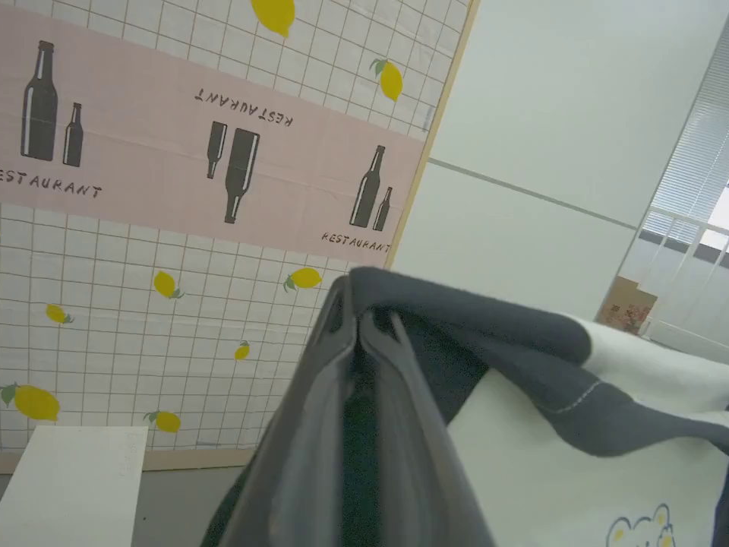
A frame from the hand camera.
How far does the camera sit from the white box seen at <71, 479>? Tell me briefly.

About 66.0 cm.

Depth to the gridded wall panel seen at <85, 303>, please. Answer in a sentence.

Its depth is about 67.0 cm.

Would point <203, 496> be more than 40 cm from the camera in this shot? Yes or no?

Yes.

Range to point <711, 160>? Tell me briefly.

Somewhere near 302.3 cm.

